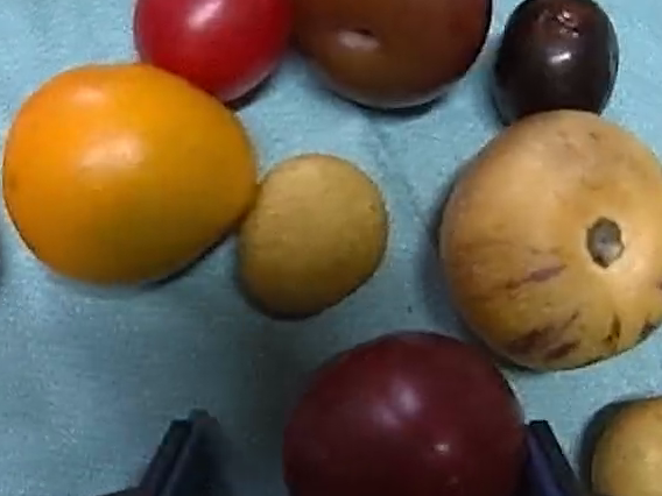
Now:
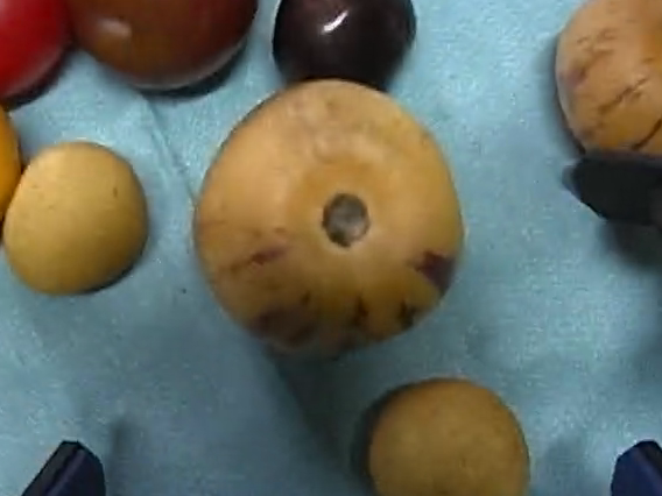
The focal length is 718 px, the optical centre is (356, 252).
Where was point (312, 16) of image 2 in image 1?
[543, 47]
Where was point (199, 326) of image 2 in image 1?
hidden
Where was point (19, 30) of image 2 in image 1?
[246, 33]
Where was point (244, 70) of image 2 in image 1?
[457, 94]
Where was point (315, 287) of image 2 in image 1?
[583, 304]
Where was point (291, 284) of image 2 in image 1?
[564, 302]
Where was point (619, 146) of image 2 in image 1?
out of view
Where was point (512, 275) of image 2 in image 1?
out of view
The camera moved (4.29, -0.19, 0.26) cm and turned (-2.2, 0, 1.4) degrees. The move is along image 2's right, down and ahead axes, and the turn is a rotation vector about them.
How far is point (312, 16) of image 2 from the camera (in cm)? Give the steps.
Same point in image 1: (543, 47)
Lens distortion: too large to triangulate
Depth by eye ≈ 12.3 cm
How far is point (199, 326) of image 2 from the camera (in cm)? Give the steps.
Same point in image 1: hidden, so can't triangulate
Depth by eye ≈ 13.0 cm
